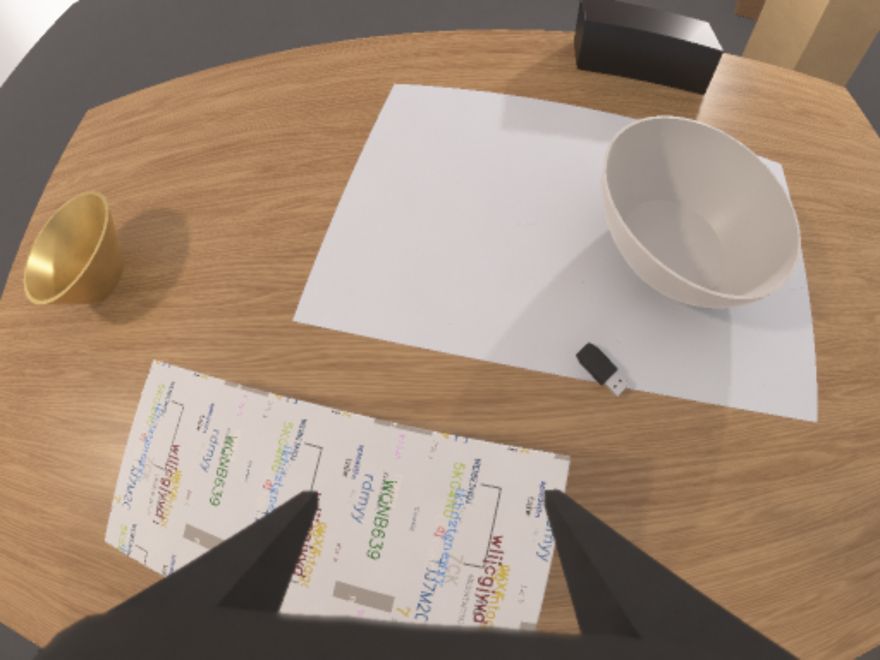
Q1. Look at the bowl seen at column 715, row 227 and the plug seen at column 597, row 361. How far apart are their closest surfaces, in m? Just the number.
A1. 0.054

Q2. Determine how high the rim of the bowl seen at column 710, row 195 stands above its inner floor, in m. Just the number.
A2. 0.063

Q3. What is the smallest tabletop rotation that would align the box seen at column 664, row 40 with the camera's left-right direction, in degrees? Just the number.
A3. 9

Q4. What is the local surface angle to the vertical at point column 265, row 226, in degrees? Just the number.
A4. 90

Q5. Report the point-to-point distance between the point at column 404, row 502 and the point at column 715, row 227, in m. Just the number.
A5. 0.309

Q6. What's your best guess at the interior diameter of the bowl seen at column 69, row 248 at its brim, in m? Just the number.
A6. 0.105

